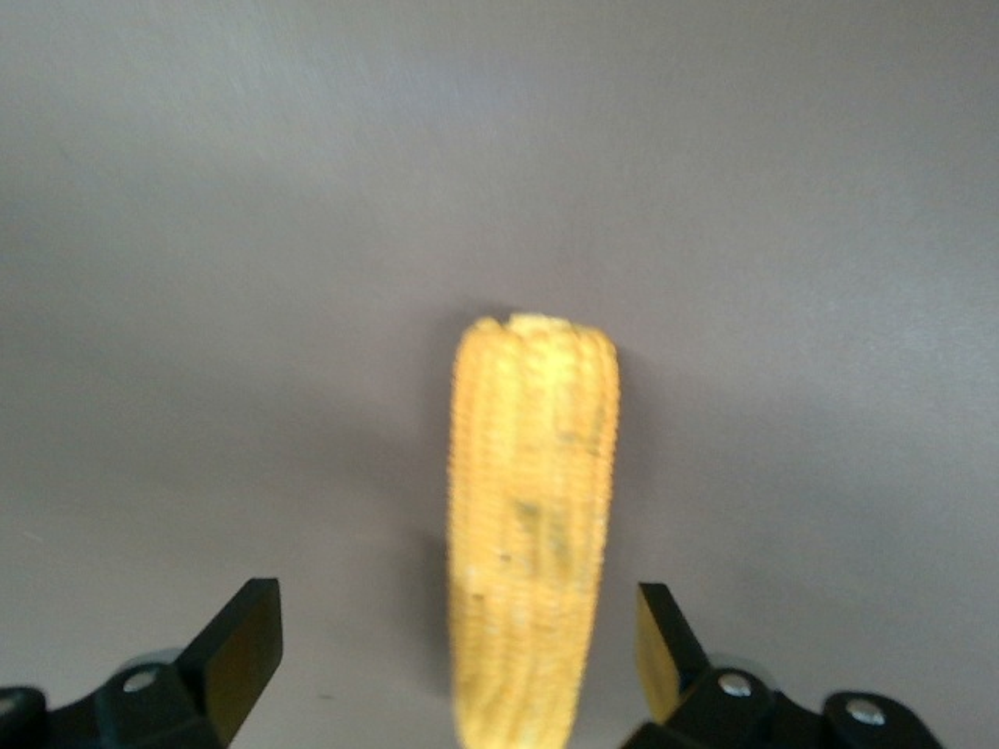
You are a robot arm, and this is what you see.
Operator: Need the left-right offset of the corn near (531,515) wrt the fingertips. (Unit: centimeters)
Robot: right 1.9 cm
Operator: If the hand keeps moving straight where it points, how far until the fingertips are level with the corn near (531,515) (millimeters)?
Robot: approximately 11 mm
